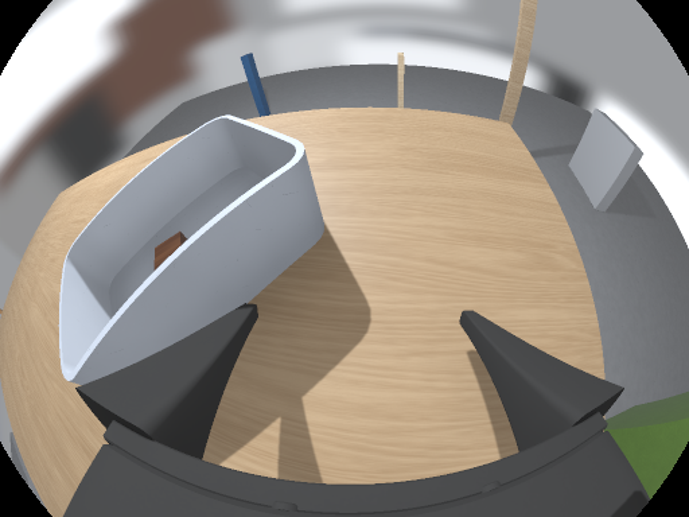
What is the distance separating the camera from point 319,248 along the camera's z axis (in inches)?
5.64

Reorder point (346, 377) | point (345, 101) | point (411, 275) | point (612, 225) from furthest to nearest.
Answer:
point (345, 101)
point (612, 225)
point (411, 275)
point (346, 377)

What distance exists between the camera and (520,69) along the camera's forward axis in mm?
855

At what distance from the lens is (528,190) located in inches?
6.04

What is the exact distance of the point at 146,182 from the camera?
0.14 metres

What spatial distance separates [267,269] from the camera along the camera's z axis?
12.6 centimetres

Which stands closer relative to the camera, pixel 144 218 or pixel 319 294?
pixel 319 294

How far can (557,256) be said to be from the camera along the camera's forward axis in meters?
0.12

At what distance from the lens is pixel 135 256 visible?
15.9 cm

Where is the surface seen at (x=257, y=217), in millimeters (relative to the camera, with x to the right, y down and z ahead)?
(-38, -18, 101)

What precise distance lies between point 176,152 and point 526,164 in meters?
0.30

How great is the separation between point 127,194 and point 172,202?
0.144 ft

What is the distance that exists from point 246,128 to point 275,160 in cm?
3.3

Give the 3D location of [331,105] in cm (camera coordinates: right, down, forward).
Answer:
(-13.6, -162.5, 222.9)

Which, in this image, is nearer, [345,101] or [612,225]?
[612,225]

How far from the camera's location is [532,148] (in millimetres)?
1608

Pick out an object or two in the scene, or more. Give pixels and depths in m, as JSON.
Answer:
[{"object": "bin", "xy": [202, 263], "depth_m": 0.091}]

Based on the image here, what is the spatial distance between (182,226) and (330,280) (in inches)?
5.35
